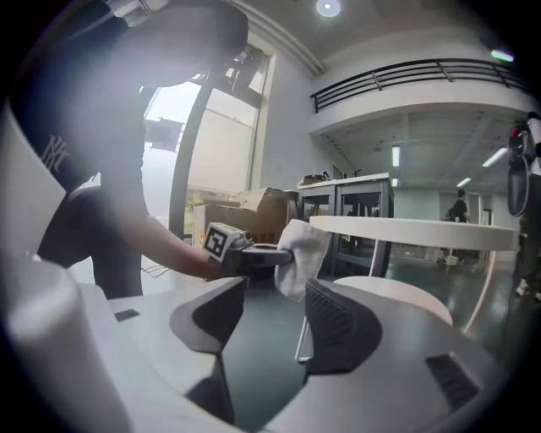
[request] What's the z-distance of the spot at 170,197 from the camera, in feet? Answer in JSON.
[reply] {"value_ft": 4.2}
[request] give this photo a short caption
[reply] gripper's view of a bright indoor workspace
[request] Checking: how far is the spot at 305,161 from the spot at 282,159, in feet? Answer in JSON.
[reply] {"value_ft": 2.3}
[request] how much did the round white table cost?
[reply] there's no way to tell the table's price from this photo.
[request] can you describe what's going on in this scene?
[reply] a gripper's dark-tipped jaws are in the foreground, and a person in dark clothes stands on the left, reaching toward a second gripper device that's holding a white cloth. behind them are a round white table, a cardboard box and some dark cabinets. it's a big bright room with tall windows and a balcony with a black railing.
